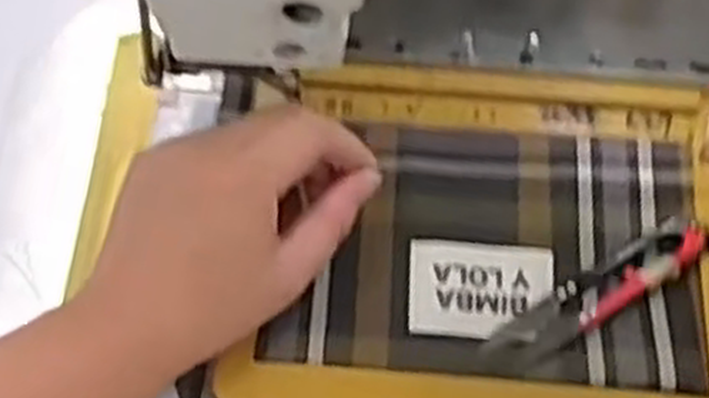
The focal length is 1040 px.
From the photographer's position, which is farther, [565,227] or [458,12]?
[458,12]

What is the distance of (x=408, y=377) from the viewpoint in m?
0.41

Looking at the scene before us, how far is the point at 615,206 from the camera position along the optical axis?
45.0cm

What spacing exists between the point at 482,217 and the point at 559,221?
0.108ft

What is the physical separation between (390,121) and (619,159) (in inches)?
4.07

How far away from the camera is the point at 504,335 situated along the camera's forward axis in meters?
0.42

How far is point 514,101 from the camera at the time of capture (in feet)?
1.55

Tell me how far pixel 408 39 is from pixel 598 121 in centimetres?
9.4

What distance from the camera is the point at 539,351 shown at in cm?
41.4

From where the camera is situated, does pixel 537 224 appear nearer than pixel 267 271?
No

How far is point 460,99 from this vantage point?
0.47 metres

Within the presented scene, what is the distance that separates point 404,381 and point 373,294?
40 mm

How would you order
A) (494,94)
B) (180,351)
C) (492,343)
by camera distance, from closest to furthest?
1. (180,351)
2. (492,343)
3. (494,94)

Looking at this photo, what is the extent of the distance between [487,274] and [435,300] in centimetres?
2.5

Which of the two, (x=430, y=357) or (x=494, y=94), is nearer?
(x=430, y=357)

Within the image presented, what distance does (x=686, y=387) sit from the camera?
0.41 m

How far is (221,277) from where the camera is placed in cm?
37.4

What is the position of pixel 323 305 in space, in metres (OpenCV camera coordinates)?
(-0.013, 0.044, 0.424)

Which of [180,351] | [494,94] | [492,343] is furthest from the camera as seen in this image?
[494,94]

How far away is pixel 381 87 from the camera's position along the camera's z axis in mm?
472

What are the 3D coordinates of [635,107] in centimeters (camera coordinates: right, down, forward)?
(12.8, -4.1, 47.3)

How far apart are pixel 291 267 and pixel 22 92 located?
18.2 centimetres

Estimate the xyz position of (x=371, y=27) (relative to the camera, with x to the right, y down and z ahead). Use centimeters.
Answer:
(0.8, -7.9, 48.3)
